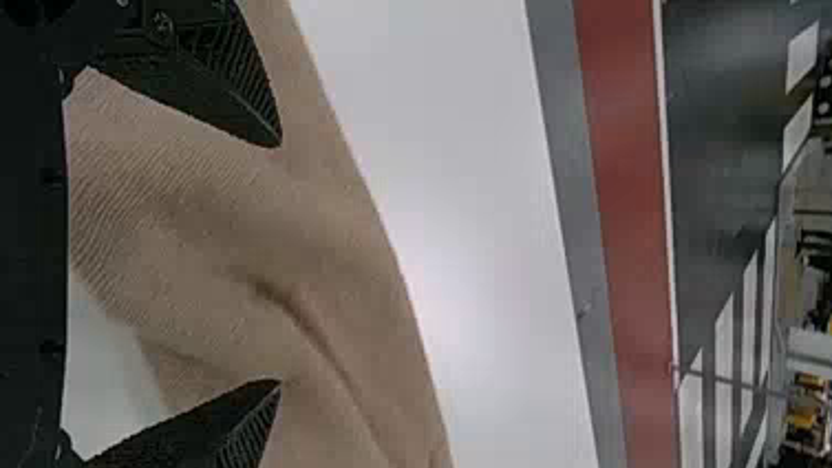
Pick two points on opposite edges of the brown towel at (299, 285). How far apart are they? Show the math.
Real span ≈ 14.9 cm
Opposite edges: (147, 350), (389, 248)
Apparent span = sqrt((389 - 147)^2 + (350 - 248)^2) = 263 px
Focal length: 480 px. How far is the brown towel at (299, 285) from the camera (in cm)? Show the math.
Depth = focal length * real span / apparent span = 480 * 14.9 / 263 = 27.2 cm
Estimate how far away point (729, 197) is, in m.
4.121
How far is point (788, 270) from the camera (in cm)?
669.9
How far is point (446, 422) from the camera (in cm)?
42.9
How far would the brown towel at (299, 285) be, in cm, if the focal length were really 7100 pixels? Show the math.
Depth = focal length * real span / apparent span = 7100 * 14.9 / 263 = 402.2 cm
